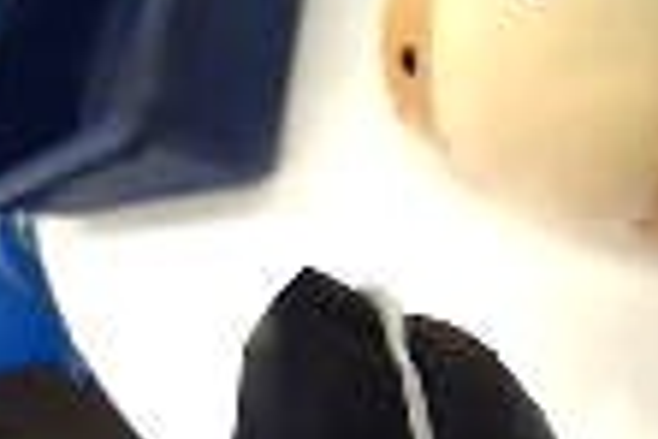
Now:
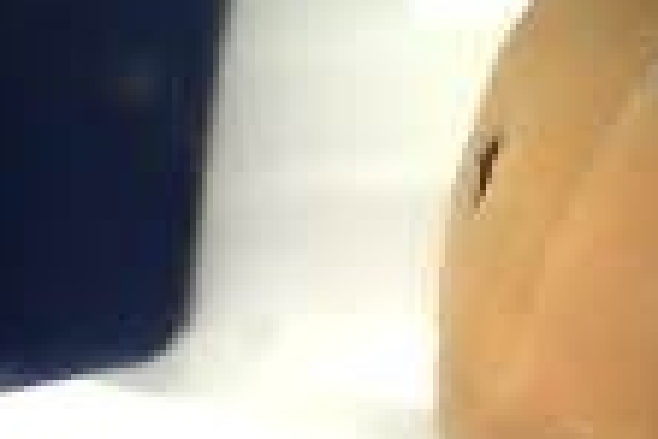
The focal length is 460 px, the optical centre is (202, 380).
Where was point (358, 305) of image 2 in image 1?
[368, 130]
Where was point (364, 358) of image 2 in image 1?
[373, 157]
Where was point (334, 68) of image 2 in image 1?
[349, 19]
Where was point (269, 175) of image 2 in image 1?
[315, 76]
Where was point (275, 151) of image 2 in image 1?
[318, 64]
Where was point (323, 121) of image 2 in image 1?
[343, 45]
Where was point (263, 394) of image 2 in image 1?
[315, 194]
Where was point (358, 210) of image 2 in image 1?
[364, 84]
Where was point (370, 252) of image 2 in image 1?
[372, 102]
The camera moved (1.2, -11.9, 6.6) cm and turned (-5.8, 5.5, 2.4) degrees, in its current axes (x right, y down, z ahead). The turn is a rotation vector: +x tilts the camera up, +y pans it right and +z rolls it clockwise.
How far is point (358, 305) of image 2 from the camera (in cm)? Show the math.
Match in image 1: (368, 130)
Lens distortion: too large to triangulate
Depth by eye ~ 11.9 cm
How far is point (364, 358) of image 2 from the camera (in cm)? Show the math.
Match in image 1: (373, 157)
Lens distortion: too large to triangulate
Depth by eye ~ 12.1 cm
